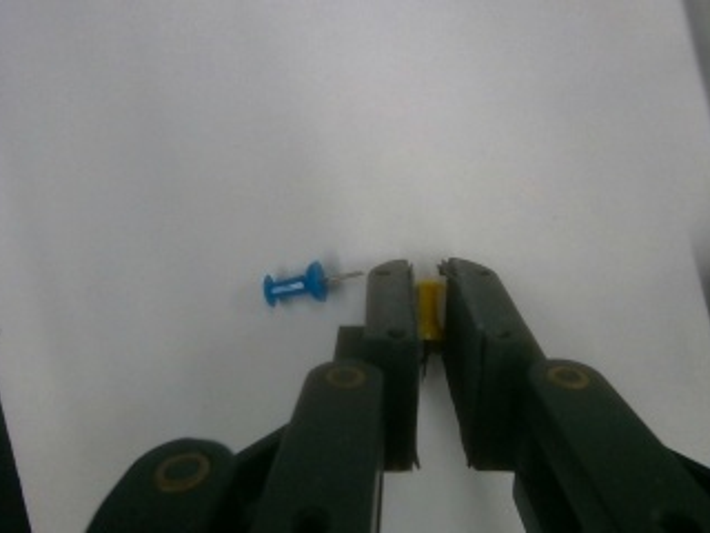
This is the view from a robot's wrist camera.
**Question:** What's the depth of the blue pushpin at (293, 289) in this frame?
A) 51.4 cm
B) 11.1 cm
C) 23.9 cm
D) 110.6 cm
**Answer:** B)

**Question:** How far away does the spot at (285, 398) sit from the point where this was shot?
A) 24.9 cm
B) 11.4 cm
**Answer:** B)

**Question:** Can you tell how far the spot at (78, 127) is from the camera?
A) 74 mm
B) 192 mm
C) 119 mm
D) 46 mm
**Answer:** C)

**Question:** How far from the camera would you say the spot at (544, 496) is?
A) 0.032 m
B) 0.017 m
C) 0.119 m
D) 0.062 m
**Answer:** D)

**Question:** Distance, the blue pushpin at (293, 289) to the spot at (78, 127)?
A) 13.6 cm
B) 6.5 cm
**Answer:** B)

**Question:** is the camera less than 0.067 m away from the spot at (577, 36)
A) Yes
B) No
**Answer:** B)

